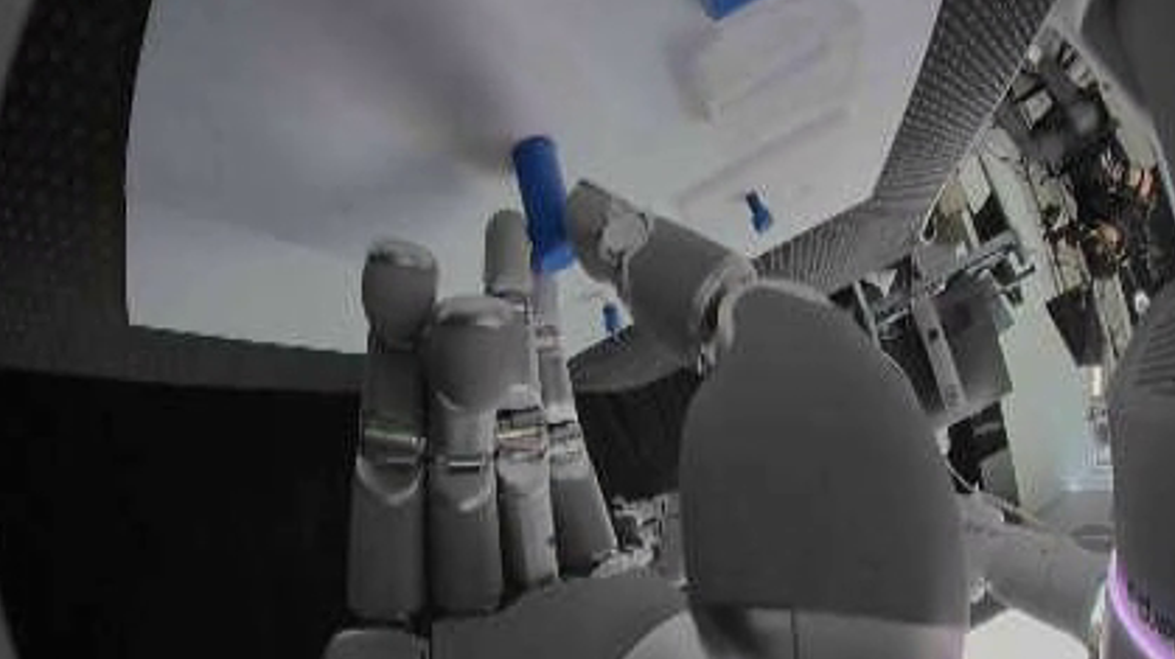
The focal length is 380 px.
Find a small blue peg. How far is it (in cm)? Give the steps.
Pixel: (542, 197)
Endpoints: (531, 139), (557, 271)
Size in the image = √((557 − 531)² + (271 − 139)²) = 135 px
True size ≈ 4.2 cm
Depth = focal length × true size / size in the image = 380 × 4.2 / 135 = 11.8 cm
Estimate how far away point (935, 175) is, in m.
0.306
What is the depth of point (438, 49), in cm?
9.1
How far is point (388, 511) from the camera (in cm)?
7.1
